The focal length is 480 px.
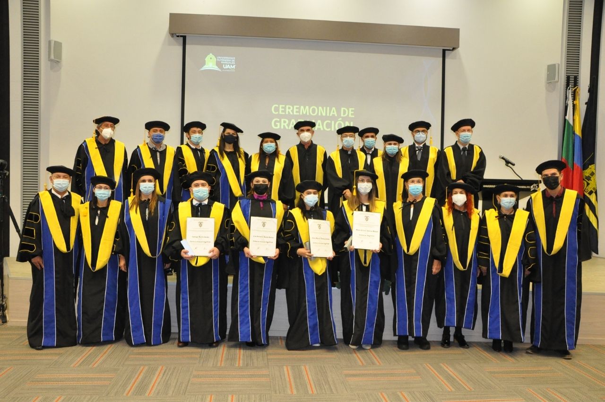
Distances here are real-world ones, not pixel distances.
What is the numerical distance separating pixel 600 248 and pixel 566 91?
2599mm

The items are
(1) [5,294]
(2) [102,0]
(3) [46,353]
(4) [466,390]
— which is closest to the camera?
(4) [466,390]

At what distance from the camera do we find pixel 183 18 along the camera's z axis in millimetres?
7129

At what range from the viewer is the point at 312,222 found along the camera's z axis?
14.4 ft

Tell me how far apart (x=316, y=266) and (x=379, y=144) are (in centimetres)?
369

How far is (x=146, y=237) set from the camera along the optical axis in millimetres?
4367

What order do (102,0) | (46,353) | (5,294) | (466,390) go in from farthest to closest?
1. (102,0)
2. (5,294)
3. (46,353)
4. (466,390)

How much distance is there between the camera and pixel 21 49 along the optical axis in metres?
7.07

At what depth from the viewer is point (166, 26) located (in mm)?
7293

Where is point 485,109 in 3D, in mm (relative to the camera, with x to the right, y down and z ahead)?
(2948, -1468, 7703)

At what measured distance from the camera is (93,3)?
717cm

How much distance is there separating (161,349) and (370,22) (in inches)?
225

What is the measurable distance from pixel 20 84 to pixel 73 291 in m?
4.24

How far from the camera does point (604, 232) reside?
7723mm

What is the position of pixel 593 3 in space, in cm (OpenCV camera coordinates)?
(471, -319, 772)

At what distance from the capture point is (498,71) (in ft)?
25.2

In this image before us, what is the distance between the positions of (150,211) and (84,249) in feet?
2.25

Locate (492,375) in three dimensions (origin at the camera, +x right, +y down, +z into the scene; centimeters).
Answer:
(152, 139, 381)

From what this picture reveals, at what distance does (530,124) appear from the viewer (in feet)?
25.5

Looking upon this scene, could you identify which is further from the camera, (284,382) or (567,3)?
(567,3)

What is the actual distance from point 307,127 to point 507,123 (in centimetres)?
395

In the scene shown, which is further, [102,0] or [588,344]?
[102,0]

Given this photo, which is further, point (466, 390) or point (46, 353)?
point (46, 353)
